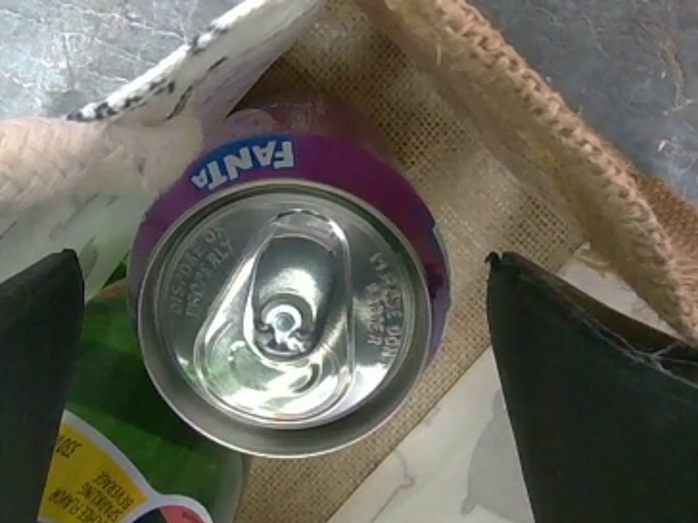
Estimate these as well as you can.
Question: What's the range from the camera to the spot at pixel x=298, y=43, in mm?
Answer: 225 millimetres.

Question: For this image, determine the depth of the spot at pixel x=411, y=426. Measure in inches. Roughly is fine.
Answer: 11 inches.

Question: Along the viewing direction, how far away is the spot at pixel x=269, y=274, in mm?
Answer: 133 millimetres.

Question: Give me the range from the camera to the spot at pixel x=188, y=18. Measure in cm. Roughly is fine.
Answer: 23 centimetres.

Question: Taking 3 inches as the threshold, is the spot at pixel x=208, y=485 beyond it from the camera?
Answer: Yes.

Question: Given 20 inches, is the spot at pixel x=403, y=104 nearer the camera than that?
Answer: Yes.

